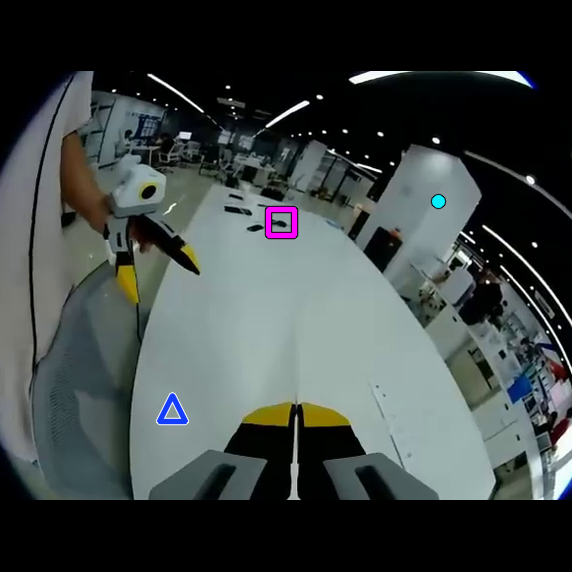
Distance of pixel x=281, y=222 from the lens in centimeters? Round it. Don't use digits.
one hundred twenty-three centimetres
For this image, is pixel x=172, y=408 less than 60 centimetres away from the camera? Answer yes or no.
yes
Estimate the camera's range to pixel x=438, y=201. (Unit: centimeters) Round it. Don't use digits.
two hundred fourteen centimetres
